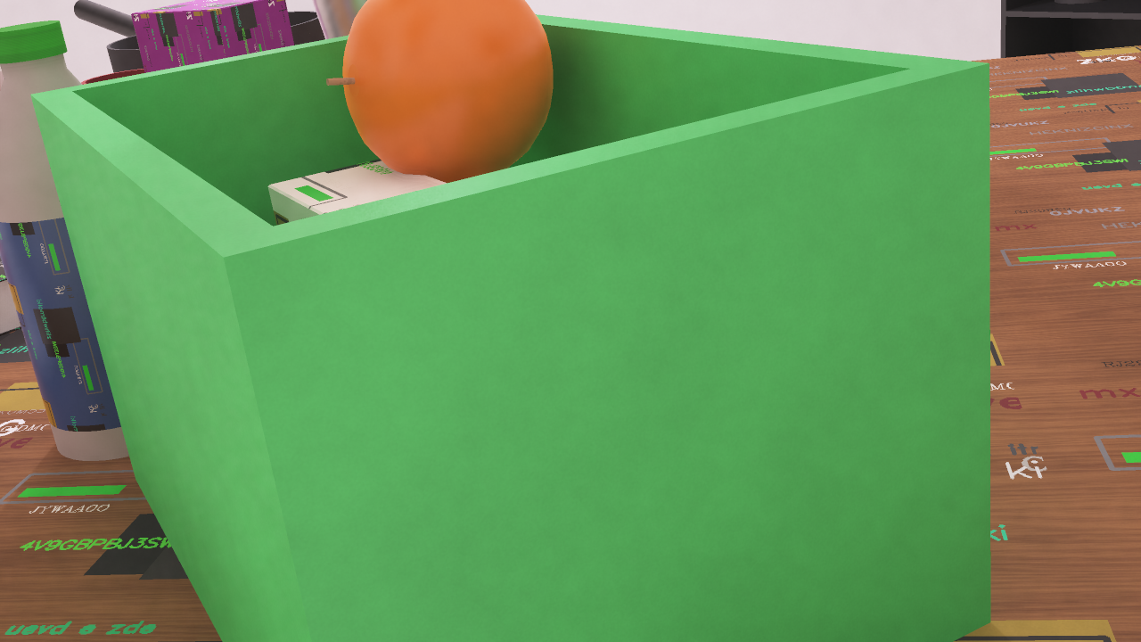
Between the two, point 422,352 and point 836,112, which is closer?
point 422,352

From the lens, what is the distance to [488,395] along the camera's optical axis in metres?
0.274

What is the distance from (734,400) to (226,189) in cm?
29.1

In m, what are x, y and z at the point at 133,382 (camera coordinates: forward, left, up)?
(0.445, 0.155, -0.022)

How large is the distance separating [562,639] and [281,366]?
4.03 inches

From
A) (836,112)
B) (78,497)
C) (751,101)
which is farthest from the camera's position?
(78,497)

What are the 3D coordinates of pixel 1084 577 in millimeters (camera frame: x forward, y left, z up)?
(397, -163, -81)

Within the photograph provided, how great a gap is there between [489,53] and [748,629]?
0.728 feet

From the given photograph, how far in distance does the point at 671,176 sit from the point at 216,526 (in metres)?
0.169

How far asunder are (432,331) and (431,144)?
201 millimetres

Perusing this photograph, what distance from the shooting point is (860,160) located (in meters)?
0.308

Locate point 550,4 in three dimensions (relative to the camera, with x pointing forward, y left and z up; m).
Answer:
(3.830, 0.061, 0.968)

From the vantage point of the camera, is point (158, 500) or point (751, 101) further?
point (158, 500)

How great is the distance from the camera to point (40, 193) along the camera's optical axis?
1.728 ft

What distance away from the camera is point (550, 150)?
1.722ft

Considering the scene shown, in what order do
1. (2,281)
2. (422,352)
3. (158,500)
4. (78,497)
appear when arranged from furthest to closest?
(2,281) → (78,497) → (158,500) → (422,352)

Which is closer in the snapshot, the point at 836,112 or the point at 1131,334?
the point at 836,112

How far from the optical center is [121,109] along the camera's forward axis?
1.618 feet

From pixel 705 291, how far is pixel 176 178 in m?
0.133

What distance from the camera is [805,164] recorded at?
30.0 cm

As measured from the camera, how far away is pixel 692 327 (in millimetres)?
296

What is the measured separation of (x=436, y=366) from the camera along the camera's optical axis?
265mm

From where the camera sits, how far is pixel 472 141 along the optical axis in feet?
1.485
